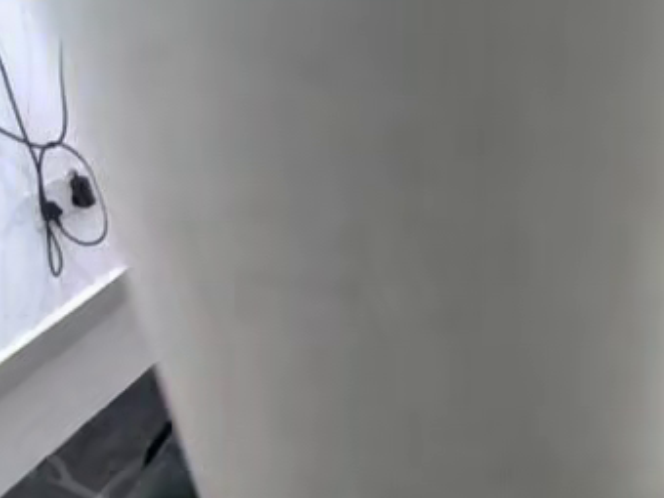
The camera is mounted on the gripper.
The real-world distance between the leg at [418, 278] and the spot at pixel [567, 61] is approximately 1.6 cm.
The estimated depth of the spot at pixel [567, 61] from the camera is 4.8 cm.
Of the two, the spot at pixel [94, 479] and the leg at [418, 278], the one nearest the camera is the leg at [418, 278].
